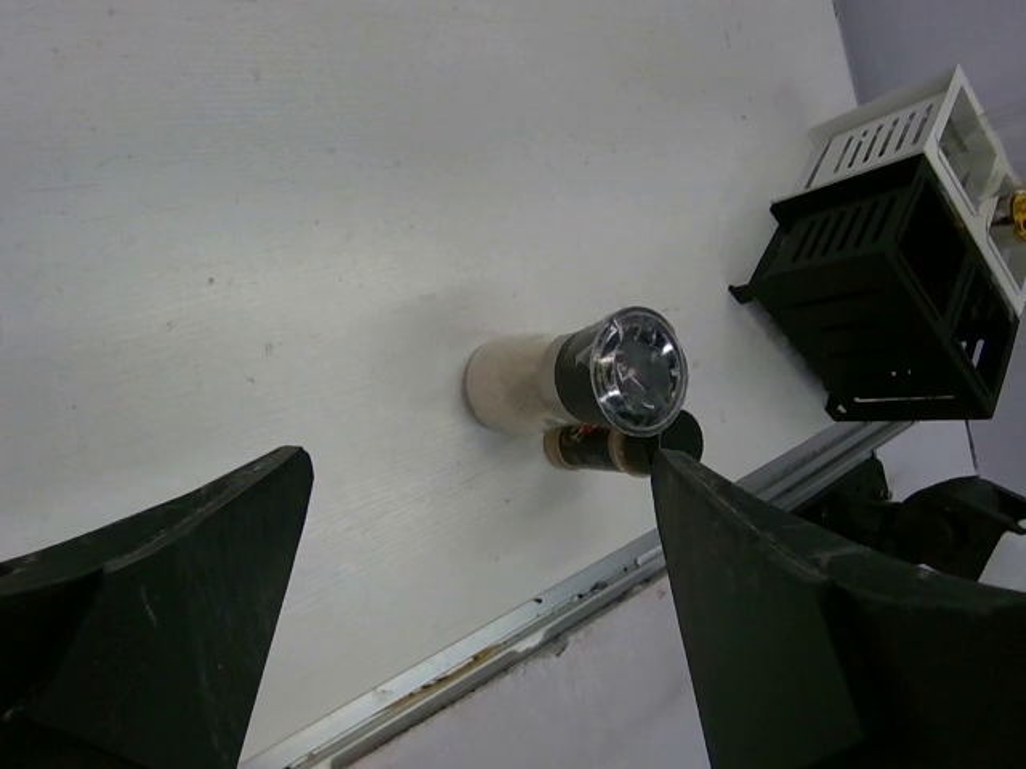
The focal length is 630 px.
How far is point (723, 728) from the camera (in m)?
0.104
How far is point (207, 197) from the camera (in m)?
0.328
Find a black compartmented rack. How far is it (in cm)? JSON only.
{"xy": [871, 276], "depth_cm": 44.7}
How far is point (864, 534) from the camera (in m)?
0.528
